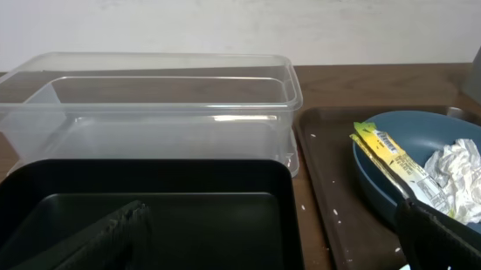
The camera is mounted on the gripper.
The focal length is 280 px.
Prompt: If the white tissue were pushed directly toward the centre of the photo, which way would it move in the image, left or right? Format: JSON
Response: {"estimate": "left"}

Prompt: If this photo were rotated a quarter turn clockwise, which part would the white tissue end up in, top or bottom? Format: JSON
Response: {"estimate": "bottom"}

